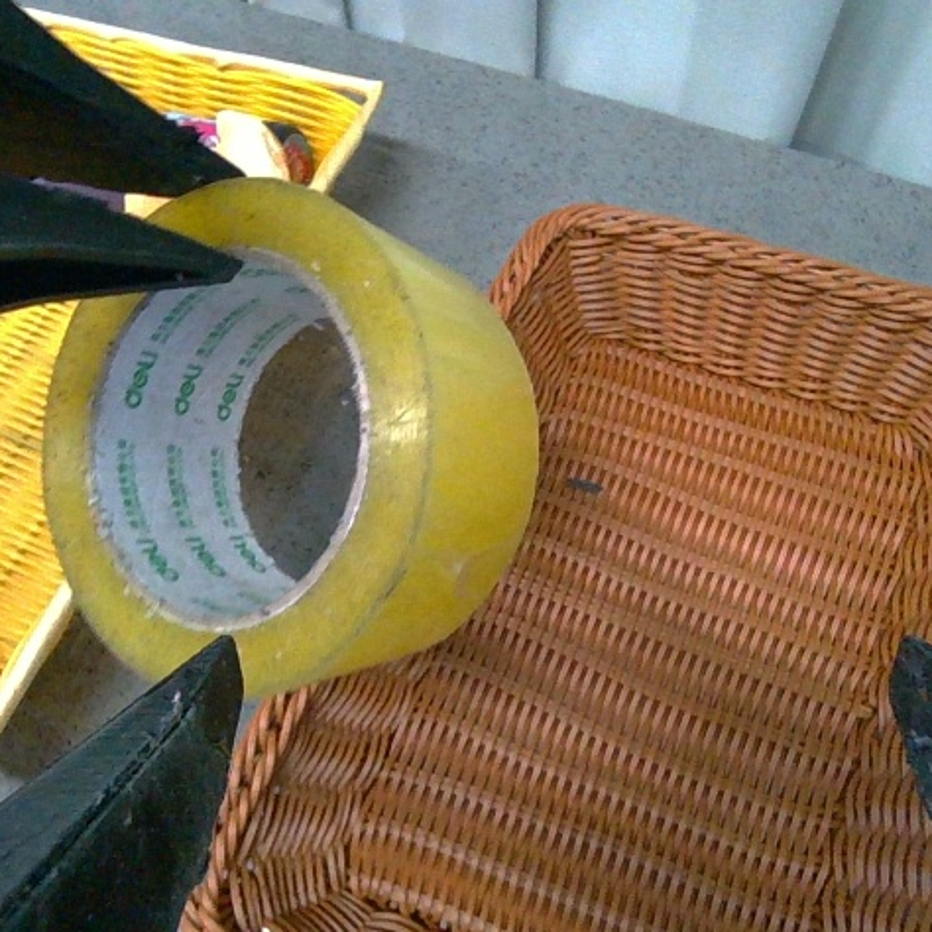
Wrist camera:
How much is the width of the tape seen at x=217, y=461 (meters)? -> 0.12
